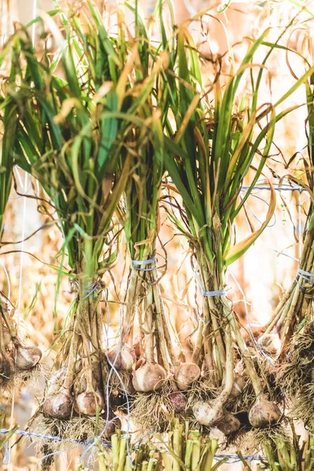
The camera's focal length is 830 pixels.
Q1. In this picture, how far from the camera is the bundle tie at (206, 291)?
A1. Estimated at 1.3m.

